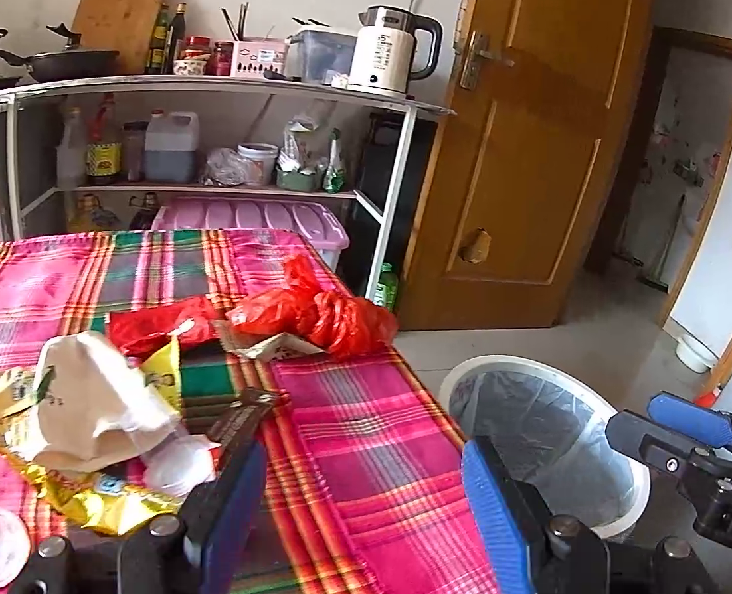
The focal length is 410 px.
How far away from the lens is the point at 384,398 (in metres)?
0.29

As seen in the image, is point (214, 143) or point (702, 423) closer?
point (702, 423)

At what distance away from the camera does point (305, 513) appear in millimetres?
188

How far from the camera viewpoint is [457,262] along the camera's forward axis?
1.30 metres

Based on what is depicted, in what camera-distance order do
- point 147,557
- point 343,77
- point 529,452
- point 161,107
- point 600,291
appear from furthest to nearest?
point 600,291 → point 161,107 → point 343,77 → point 529,452 → point 147,557

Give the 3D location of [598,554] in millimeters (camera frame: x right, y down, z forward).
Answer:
(46, 49, 59)

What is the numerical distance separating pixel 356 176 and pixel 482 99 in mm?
502

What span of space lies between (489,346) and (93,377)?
135.7cm

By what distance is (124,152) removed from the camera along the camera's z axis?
102.9 centimetres

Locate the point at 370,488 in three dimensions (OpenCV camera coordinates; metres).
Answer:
(0.003, 0.107, 0.213)

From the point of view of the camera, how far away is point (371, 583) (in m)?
0.16

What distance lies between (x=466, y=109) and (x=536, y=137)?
0.921ft

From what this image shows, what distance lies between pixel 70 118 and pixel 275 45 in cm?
63.4

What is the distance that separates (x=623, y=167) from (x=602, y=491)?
2.74m

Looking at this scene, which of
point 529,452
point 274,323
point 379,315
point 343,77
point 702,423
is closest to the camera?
point 702,423

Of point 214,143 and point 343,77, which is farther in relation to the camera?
point 214,143

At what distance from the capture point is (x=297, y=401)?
26.2 cm

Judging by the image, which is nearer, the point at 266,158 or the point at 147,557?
the point at 147,557

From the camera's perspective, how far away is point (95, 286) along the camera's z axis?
0.34m

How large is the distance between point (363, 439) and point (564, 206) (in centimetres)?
137.2

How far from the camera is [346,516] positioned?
0.19 metres

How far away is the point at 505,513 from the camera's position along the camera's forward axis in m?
0.08

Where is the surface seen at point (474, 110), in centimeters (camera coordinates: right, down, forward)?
(30.5, -53.5, 104.9)
